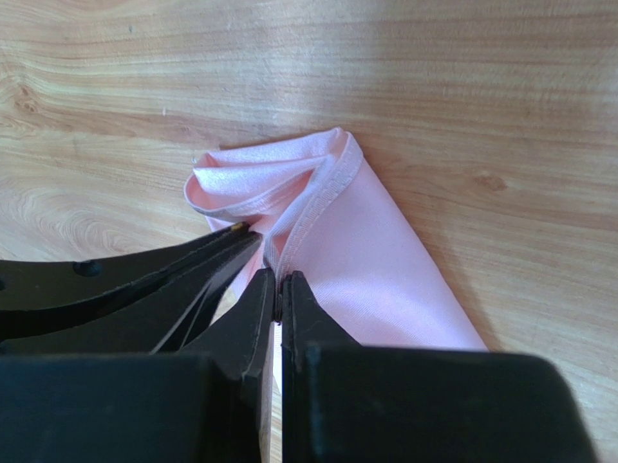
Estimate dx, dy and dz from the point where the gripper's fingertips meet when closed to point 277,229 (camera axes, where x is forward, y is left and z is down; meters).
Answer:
(0.004, 0.000, -0.017)

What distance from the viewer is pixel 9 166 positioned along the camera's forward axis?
315 mm

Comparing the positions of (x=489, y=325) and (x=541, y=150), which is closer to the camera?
(x=541, y=150)

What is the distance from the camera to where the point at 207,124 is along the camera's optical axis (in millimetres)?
186

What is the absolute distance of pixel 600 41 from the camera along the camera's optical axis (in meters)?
0.107

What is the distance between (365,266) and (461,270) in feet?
0.114

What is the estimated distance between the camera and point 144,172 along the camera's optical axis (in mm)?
227

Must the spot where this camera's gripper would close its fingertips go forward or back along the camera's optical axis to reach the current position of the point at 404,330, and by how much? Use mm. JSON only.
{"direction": "forward", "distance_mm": 19}

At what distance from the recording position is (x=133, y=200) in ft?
0.808

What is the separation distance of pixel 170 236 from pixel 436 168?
163 millimetres

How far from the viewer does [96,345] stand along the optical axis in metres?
0.104

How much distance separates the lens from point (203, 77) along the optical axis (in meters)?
0.174

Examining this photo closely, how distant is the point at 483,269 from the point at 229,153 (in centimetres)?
11.3

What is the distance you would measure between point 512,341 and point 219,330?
0.120 metres

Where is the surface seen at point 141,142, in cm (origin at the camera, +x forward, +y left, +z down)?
(21.6, 9.0, -4.8)

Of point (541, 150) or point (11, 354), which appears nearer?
point (11, 354)

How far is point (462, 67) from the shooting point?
124 mm

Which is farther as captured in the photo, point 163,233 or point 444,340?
point 163,233

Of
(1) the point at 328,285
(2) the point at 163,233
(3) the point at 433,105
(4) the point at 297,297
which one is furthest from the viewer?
(2) the point at 163,233

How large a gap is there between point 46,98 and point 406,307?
24.3cm

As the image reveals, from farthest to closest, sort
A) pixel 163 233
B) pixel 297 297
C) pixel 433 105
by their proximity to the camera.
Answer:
pixel 163 233 → pixel 433 105 → pixel 297 297

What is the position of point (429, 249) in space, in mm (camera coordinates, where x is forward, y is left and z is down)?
(159, -45, 7)

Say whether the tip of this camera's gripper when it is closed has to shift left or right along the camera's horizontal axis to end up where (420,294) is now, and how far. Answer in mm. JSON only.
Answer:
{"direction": "right", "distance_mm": 54}

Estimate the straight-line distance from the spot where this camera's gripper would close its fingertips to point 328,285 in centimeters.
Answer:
2.4

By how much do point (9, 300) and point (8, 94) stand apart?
0.793 feet

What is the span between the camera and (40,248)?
36.4cm

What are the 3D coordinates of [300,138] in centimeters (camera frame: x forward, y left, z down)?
(16.2, 0.3, -3.6)
